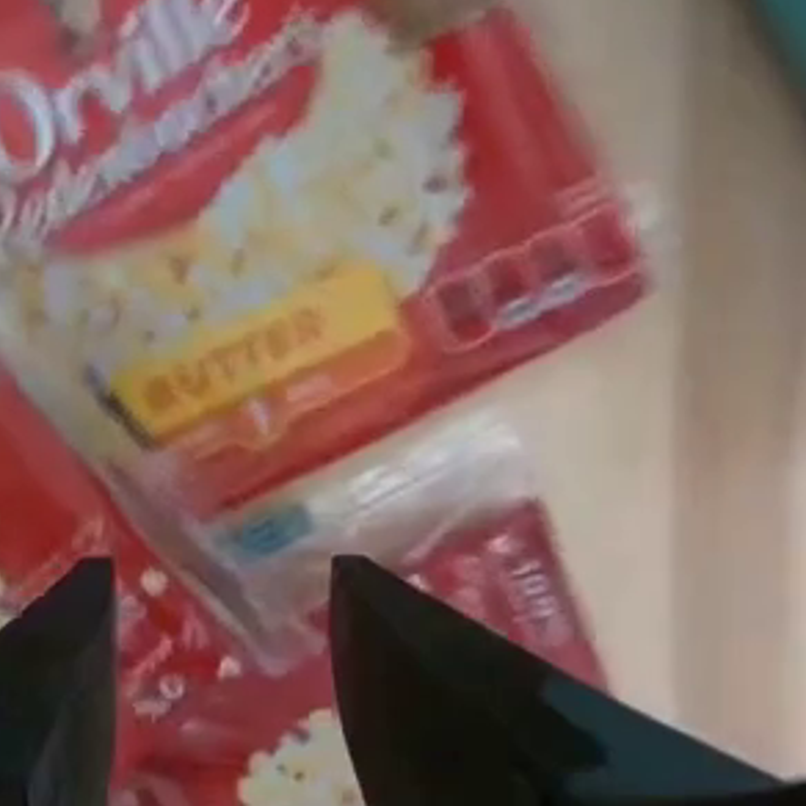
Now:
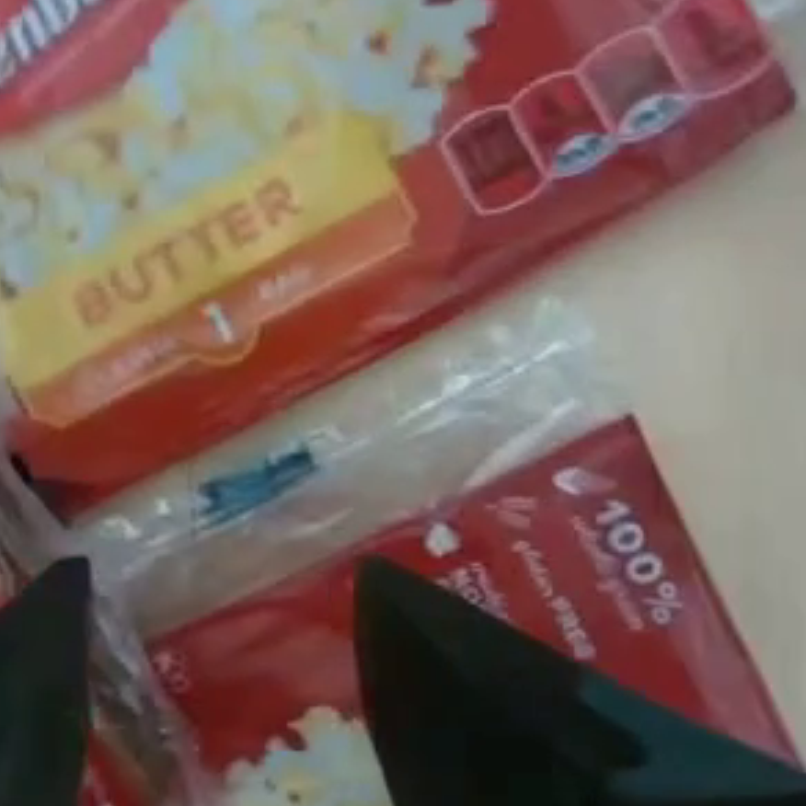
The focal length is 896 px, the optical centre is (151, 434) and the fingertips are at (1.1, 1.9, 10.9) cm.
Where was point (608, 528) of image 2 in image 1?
[522, 578]
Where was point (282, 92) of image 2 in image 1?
[318, 243]
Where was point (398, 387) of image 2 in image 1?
[380, 470]
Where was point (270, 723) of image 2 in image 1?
[281, 723]
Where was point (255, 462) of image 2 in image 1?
[270, 519]
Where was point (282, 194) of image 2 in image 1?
[312, 321]
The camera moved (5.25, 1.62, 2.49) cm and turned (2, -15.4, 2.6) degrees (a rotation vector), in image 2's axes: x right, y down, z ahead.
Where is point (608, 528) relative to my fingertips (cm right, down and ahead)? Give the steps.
In image 1: (522, 578)
Lens distortion: small
With the camera's turn undone = (522, 578) rotated by (-2, 15.4, -2.6) degrees = (861, 612)
Shift in x = 861 - 608 = 253 px
Pixels from centre = 861 - 151 = 710 px
Depth = (focal length · move right - pixels from centre · move ahead) / shift = (896 · 5.25 - 710 · 2.49) / 253 = (4704 - 1767.9) / 253 = 2936.1 / 253 = 11.6 cm
Right of the camera = (x - centre x) · depth / focal length = (608 - 151) · 11.6 / 896 = 5.9 cm
Down from the camera = (y - centre y) · depth / focal length = (528 - 434) · 11.6 / 896 = 1.2 cm
From the fingertips = (right, down, depth) - fingertips = (5.9, 1.2, 11.6) - (1.1, 1.9, 10.9) = (4.8, -0.7, 0.7) cm
Between the fingers? maybe
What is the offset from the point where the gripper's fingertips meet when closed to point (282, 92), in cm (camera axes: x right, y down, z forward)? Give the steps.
In image 1: (318, 243)
Lens distortion: small
With the camera's turn undone = (318, 243) rotated by (-2, 15.4, -2.6) degrees = (575, 246)
Shift in x = 575 - 282 = 293 px
Pixels from centre = 575 - 151 = 424 px
Depth = (focal length · move right - pixels from centre · move ahead) / shift = (896 · 5.25 - 424 · 2.49) / 293 = (4704 - 1055.76) / 293 = 3648.24 / 293 = 12.5 cm
Right of the camera = (x - centre x) · depth / focal length = (282 - 151) · 12.5 / 896 = 1.8 cm
Down from the camera = (y - centre y) · depth / focal length = (92 - 434) · 12.5 / 896 = -4.8 cm
From the fingertips = (right, down, depth) - fingertips = (1.8, -4.8, 12.5) - (1.1, 1.9, 10.9) = (0.7, -6.7, 1.6) cm
Between the fingers? no
